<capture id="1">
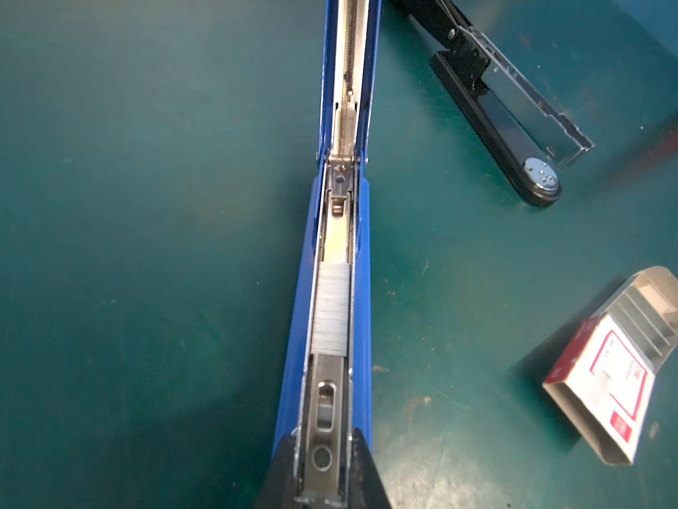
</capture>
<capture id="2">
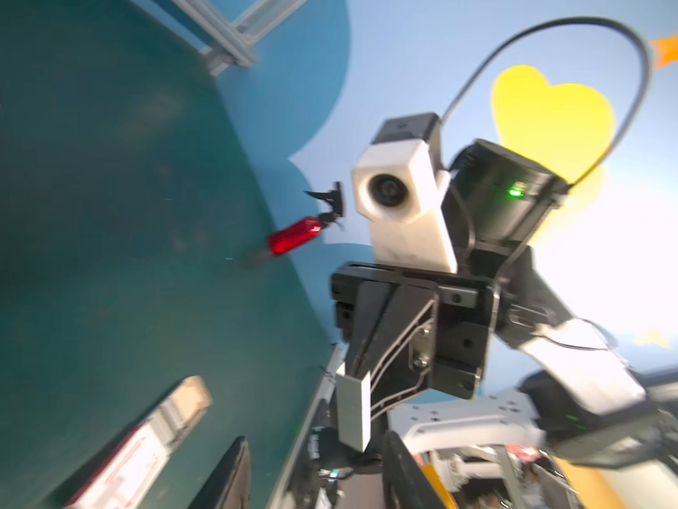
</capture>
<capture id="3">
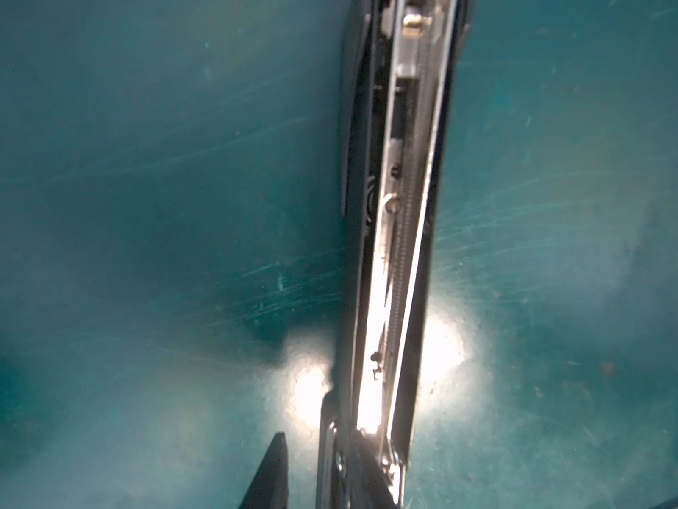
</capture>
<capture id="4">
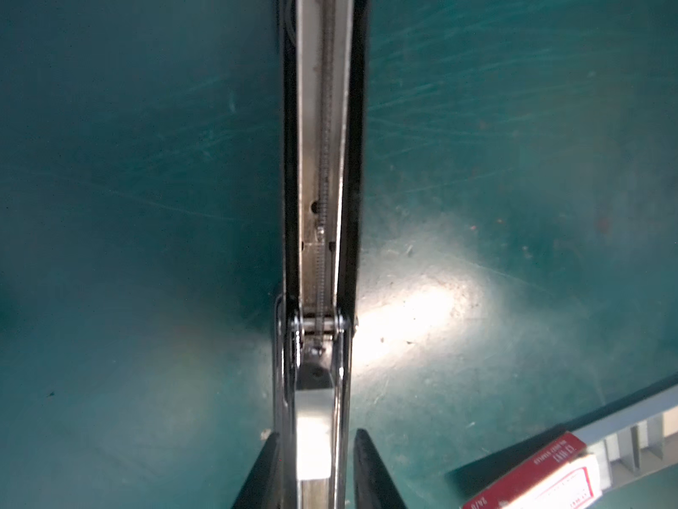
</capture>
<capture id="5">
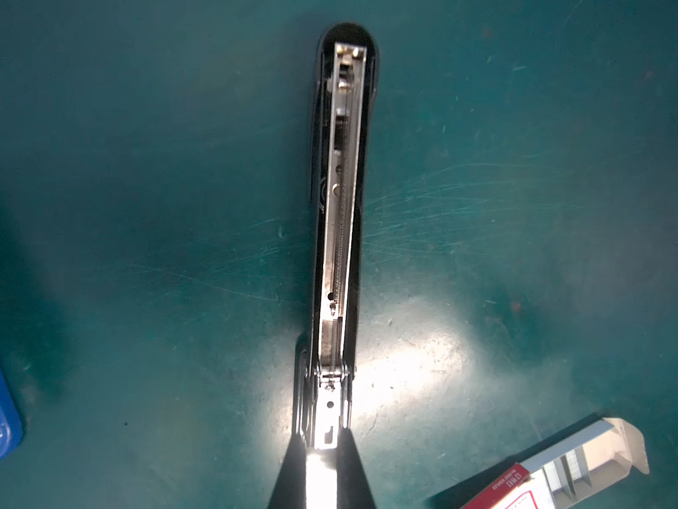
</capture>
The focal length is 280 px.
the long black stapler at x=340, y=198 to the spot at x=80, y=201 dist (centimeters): 13.0
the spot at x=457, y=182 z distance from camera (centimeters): 16.6
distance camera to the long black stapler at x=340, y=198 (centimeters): 12.9
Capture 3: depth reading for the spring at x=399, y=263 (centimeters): 9.4
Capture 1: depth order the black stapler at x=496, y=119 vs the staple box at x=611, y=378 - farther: black stapler
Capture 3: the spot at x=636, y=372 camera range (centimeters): 13.6
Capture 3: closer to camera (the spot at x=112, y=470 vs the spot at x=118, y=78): spot at x=118, y=78
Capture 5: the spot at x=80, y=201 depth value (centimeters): 13.4
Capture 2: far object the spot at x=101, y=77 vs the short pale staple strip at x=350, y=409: spot at x=101, y=77
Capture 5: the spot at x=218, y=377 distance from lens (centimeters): 15.5
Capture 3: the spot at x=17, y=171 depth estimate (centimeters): 8.9
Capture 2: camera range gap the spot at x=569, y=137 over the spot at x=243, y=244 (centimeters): 8.0
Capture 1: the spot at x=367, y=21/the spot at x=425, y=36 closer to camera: spot at x=367, y=21
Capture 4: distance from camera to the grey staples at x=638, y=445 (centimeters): 15.6
